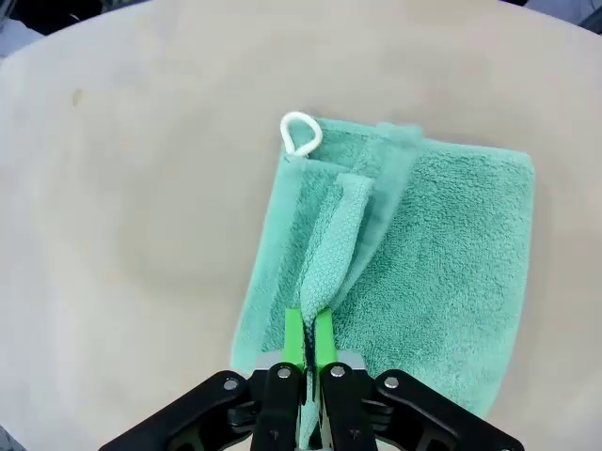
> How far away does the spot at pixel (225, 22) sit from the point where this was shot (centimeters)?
Somewhere near 23.8 centimeters.
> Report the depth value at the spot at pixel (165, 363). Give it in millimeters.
Maybe 256 millimeters.
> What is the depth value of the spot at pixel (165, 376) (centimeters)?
Looks like 25.7 centimeters.
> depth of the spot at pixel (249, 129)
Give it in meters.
Roughly 0.235 meters.
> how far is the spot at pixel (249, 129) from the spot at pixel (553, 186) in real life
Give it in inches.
About 8.7 inches apart.
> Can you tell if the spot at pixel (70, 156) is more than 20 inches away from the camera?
no
